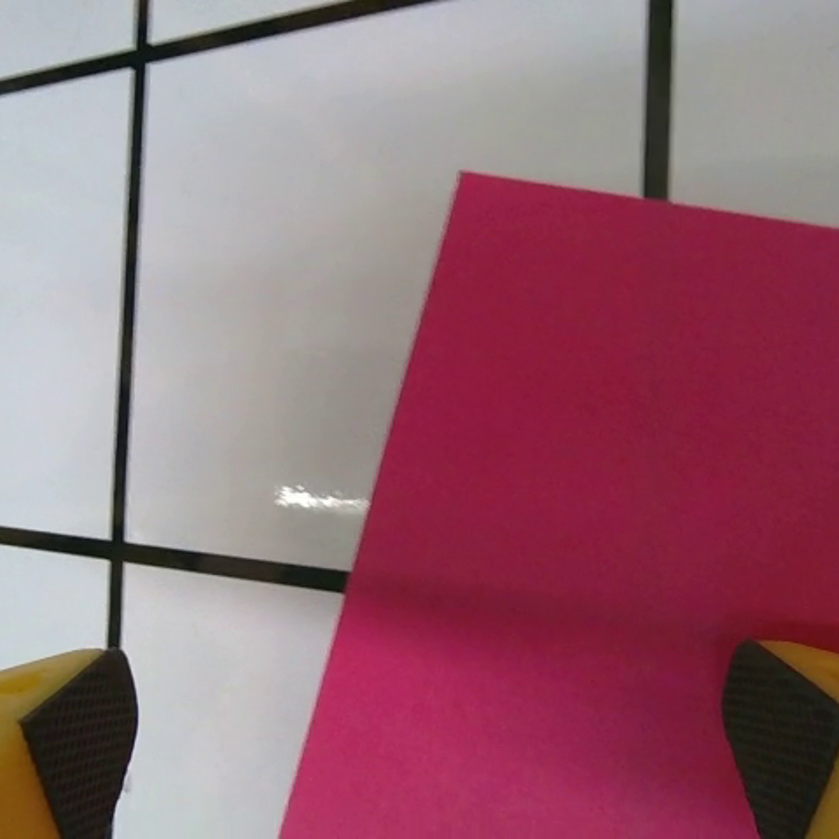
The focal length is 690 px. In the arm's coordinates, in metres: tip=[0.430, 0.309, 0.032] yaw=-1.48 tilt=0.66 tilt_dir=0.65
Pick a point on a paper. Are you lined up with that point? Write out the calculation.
Paper: pixel (677, 492)
Spot straight below the gripper: (471, 652)
Gap right in the picture ≈ 0.032 m
Gap up in the picture ≈ 0.025 m
Picture right, in the arm's axes = (cos(yaw), sin(yaw)) = (cos(-1.48), sin(-1.48)) = (0.091, -0.996)
Picture up, in the arm's axes = (-sin(yaw), cos(yaw)) = (0.996, 0.091)
Move = gap right · picture right + gap up · picture up = 0.032 · (0.091, -0.996) + 0.025 · (0.996, 0.091) = (0.028, -0.030) m
Target = tip + move = (0.430, 0.309) + (0.028, -0.030) = (0.458, 0.279) m
Distance to move = √(0.028² + (-0.030)²) = 0.041 m
Lined up (within 0.02 m)? 0.041 ≥ 0.02, so no
